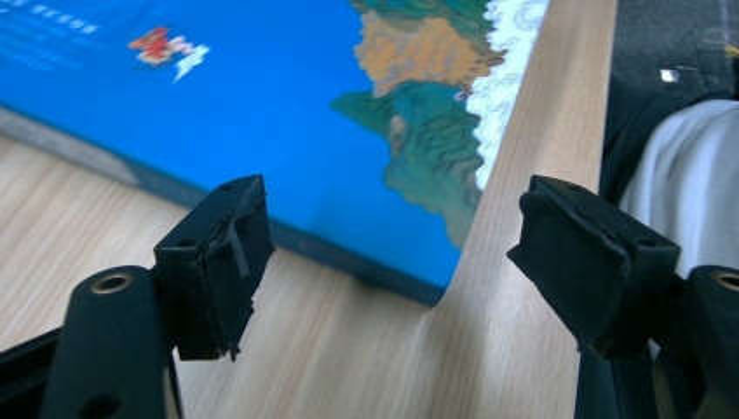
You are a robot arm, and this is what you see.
Question: Depth of point <302, 330> from the viewer? I need it in mm.
Answer: 129 millimetres

Question: Depth of point <33, 147> from the viewer? I need it in mm.
Answer: 165 millimetres

Question: whats closer to the camera point <708, 233> or point <426, 247>
Answer: Point <426, 247>

Question: Between point <732, 192> and point <33, 147>, how far is it? I need it in mm.
Answer: 308 millimetres

Question: Please compute the straight-line distance between point <459, 383> and point <103, 177>. I need it in mm.
Answer: 161 millimetres

